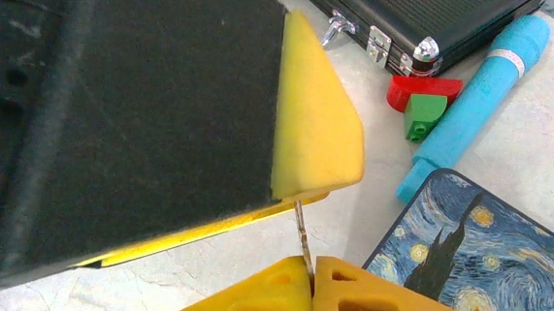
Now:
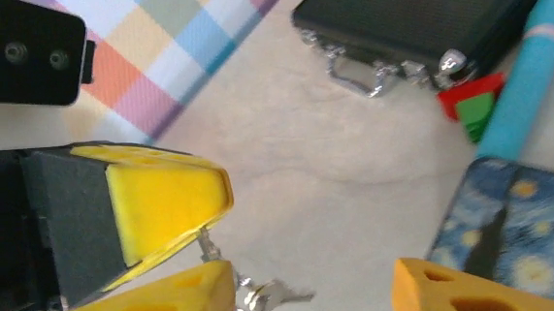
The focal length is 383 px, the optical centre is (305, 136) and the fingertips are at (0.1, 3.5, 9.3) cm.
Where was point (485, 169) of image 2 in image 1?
[448, 182]
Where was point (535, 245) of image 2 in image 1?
[482, 278]
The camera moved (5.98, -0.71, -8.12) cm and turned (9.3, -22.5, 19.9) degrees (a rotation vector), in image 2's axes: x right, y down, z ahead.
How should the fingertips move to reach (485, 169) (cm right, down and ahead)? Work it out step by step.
In image 1: (448, 182)
Lens distortion: small
Corrected for the turn = (448, 182) rotated by (-9.3, 22.5, -19.9) degrees = (690, 169)
Shift in x = 690 - 485 = 205 px
Pixels from centre = 690 - 305 = 385 px
Depth = (focal length · move right - pixels from centre · move ahead) / shift = (383 · 5.98 - 385 · (-8.12)) / 205 = (2290.34 - (-3126.2)) / 205 = 5416.54 / 205 = 26.4 cm
Right of the camera = (x - centre x) · depth / focal length = (485 - 305) · 26.4 / 383 = 12.4 cm
Down from the camera = (y - centre y) · depth / focal length = (169 - 136) · 26.4 / 383 = 2.3 cm
Offset = (right, down, depth) - fingertips = (12.4, 2.3, 26.4) - (0.1, 3.5, 9.3) = (12.3, -1.2, 17.1) cm
Between the fingers? no
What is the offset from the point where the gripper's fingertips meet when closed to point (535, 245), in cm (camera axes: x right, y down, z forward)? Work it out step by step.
In image 1: (482, 278)
Lens distortion: small
Corrected for the turn = (482, 278) rotated by (-9.3, 22.5, -19.9) degrees = (826, 287)
Shift in x = 826 - 535 = 291 px
Pixels from centre = 826 - 305 = 521 px
Depth = (focal length · move right - pixels from centre · move ahead) / shift = (383 · 5.98 - 521 · (-8.12)) / 291 = (2290.34 - (-4230.52)) / 291 = 6520.86 / 291 = 22.4 cm
Right of the camera ≈ 13.6 cm
Down from the camera ≈ 6.5 cm
Offset = (right, down, depth) - fingertips = (13.6, 6.5, 22.4) - (0.1, 3.5, 9.3) = (13.5, 3.0, 13.1) cm
Between the fingers? no
